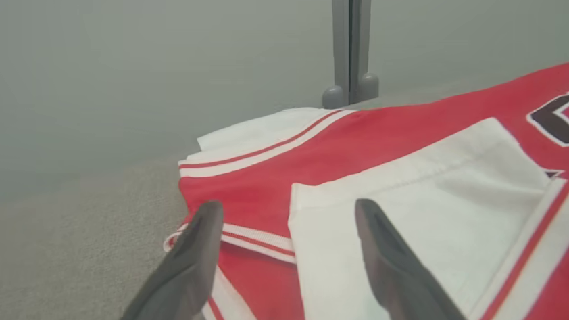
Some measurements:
> In this picture, how far from the camera is the spot at (229, 190)?
roughly 21.3 cm
> In this picture, how far from the camera is the spot at (550, 24)?
roughly 65.0 cm
> In this picture, how far from the camera is the spot at (249, 109)?
roughly 57.1 cm
> In this picture, how far from the camera is the spot at (390, 122)?
roughly 23.6 cm
> In this picture, how far from the camera is the spot at (34, 15)?
roughly 40.8 cm
> In this picture, how far from the camera is the spot at (521, 170)?
roughly 15.6 cm
> Let me check the distance from the spot at (550, 24) to the spot at (390, 122).
roughly 67.2 cm
